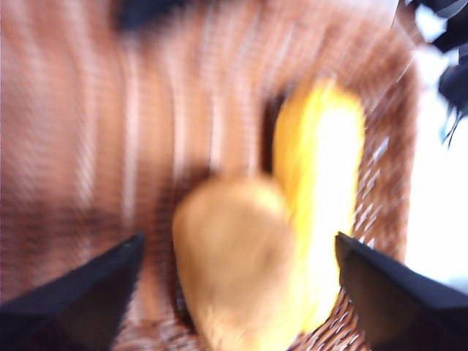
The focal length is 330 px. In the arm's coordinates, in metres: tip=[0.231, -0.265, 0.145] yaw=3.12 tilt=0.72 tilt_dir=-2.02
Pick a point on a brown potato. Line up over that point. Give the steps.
Brown potato: at (235, 241)
Spot straight below the gripper: (217, 248)
Offset right in the image ≈ 0.008 m
Offset up in the image ≈ 0.003 m
Image right, in the arm's axes = (cos(yaw), sin(yaw)) = (cos(3.12), sin(3.12)) = (-1.000, 0.022)
Image up, in the arm's axes = (-sin(yaw), cos(yaw)) = (-0.022, -1.000)
Move = offset right × image right + offset up × image up = 0.008 × (-1.000, 0.022) + 0.003 × (-0.022, -1.000) = (-0.008, -0.003) m
New position = tip + move = (0.231, -0.265) + (-0.008, -0.003) = (0.223, -0.268) m
Length of the move = √((-0.008)² + (-0.003)²) = 0.009 m
Lined up already (within 0.02 m)? 0.009 < 0.02, so yes
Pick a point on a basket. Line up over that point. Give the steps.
Basket: at (119, 120)
Spot straight below the gripper: (217, 248)
Offset right in the image ≈ -0.052 m
Offset up in the image ≈ 0.070 m
Image right, in the arm's axes = (cos(yaw), sin(yaw)) = (cos(3.12), sin(3.12)) = (-1.000, 0.022)
Image up, in the arm's axes = (-sin(yaw), cos(yaw)) = (-0.022, -1.000)
Move = offset right × image right + offset up × image up = -0.052 × (-1.000, 0.022) + 0.070 × (-0.022, -1.000) = (0.050, -0.071) m
New position = tip + move = (0.231, -0.265) + (0.050, -0.071) = (0.281, -0.336) m
Length of the move = √(0.050² + (-0.071)²) = 0.087 m
Lined up already (within 0.02 m)? 0.087 ≥ 0.02, so no
